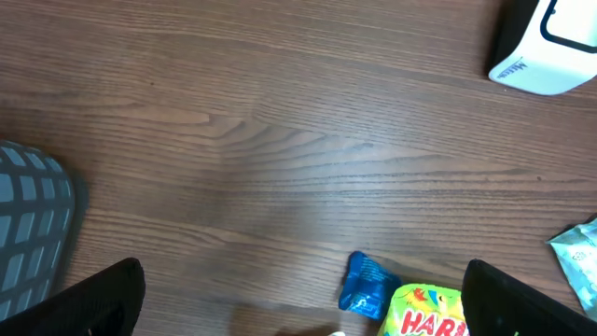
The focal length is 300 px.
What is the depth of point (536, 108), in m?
0.357
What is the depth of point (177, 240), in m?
0.330
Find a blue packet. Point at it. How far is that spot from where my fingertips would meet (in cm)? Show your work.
Where the fingertips would meet: at (296, 276), depth ≈ 9.5 cm
Blue packet: at (371, 284), depth ≈ 31.2 cm
Ahead = object depth − fingertip depth = 31.2 − 9.5 = 21.7 cm
Right of the fingertips ≈ 7.6 cm
Down from the fingertips ≈ 8.5 cm
Distance = √(ahead² + right² + down²) = √(21.7² + 7.6² + 8.5²) = 24.5 cm
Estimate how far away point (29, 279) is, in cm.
24.8
